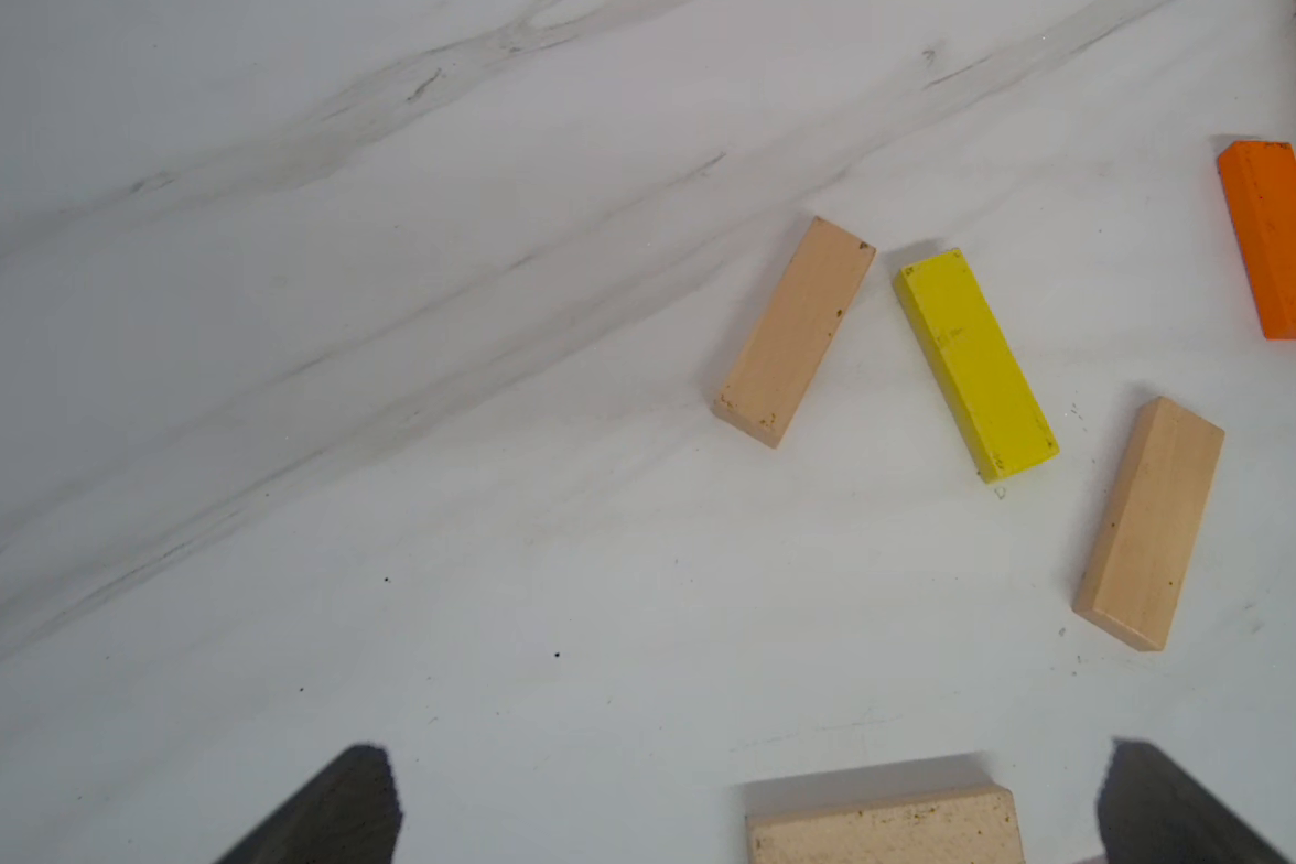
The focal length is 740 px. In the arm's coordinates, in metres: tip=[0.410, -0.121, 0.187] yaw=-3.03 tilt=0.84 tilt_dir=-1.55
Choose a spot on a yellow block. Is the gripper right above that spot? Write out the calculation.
Yellow block: at (986, 389)
Where the gripper would land: (702, 720)
Offset right in the image ≈ 0.108 m
Offset up in the image ≈ 0.112 m
Image right, in the arm's axes = (cos(yaw), sin(yaw)) = (cos(-3.03), sin(-3.03)) = (-0.994, -0.111)
Image up, in the arm's axes = (-sin(yaw), cos(yaw)) = (0.111, -0.994)
Move = offset right · image right + offset up · image up = 0.108 · (-0.994, -0.111) + 0.112 · (0.111, -0.994) = (-0.095, -0.123) m
Goal = tip + move = (0.410, -0.121) + (-0.095, -0.123) = (0.315, -0.244) m
Distance to move = √((-0.095)² + (-0.123)²) = 0.155 m
Lined up (within 0.02 m)? 0.155 ≥ 0.02, so no
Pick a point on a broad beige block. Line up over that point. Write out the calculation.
Broad beige block: at (920, 852)
Where the gripper would land: (702, 720)
Offset right in the image ≈ 0.070 m
Offset up in the image ≈ -0.036 m
Image right, in the arm's axes = (cos(yaw), sin(yaw)) = (cos(-3.03), sin(-3.03)) = (-0.994, -0.111)
Image up, in the arm's axes = (-sin(yaw), cos(yaw)) = (0.111, -0.994)
Move = offset right · image right + offset up · image up = 0.070 · (-0.994, -0.111) + (-0.036) · (0.111, -0.994) = (-0.074, 0.028) m
Goal = tip + move = (0.410, -0.121) + (-0.074, 0.028) = (0.336, -0.093) m
Distance to move = √((-0.074)² + 0.028²) = 0.079 m
Already lined up (within 0.02 m)? 0.079 ≥ 0.02, so no
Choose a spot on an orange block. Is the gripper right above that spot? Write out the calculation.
Orange block: at (1259, 169)
Where the gripper would land: (702, 720)
Offset right in the image ≈ 0.250 m
Offset up in the image ≈ 0.217 m
Image right, in the arm's axes = (cos(yaw), sin(yaw)) = (cos(-3.03), sin(-3.03)) = (-0.994, -0.111)
Image up, in the arm's axes = (-sin(yaw), cos(yaw)) = (0.111, -0.994)
Move = offset right · image right + offset up · image up = 0.250 · (-0.994, -0.111) + 0.217 · (0.111, -0.994) = (-0.224, -0.243) m
Goal = tip + move = (0.410, -0.121) + (-0.224, -0.243) = (0.186, -0.364) m
Distance to move = √((-0.224)² + (-0.243)²) = 0.330 m
Lined up (within 0.02 m)? 0.330 ≥ 0.02, so no
